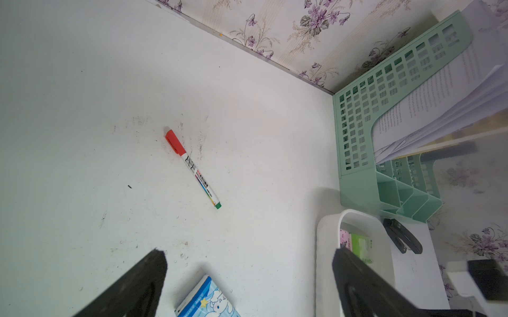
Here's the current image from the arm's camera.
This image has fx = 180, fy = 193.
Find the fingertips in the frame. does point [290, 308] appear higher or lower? Lower
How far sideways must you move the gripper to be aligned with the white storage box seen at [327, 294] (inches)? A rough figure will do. Right: 5in
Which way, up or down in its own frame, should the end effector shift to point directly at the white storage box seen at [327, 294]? Down
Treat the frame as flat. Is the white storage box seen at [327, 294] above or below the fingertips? Below
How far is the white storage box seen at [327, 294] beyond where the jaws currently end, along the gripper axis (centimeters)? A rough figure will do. 12cm
